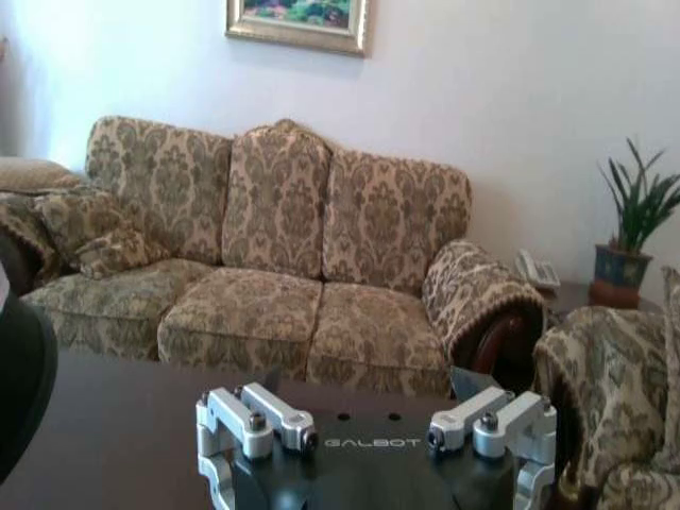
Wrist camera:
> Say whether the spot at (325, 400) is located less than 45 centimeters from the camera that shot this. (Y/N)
N.
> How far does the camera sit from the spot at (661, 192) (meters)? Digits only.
1.799
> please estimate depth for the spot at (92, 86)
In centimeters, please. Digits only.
204.1
